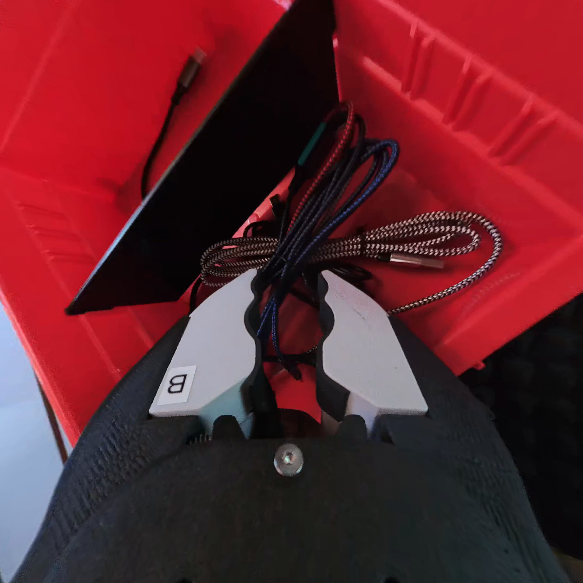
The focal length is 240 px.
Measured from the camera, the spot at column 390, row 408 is 0.06 m away.
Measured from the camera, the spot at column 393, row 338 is 0.09 m away.
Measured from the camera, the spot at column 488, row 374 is 0.12 m away.
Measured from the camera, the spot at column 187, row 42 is 0.19 m away.
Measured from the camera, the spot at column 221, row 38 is 0.20 m away.
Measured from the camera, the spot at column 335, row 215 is 0.13 m away.
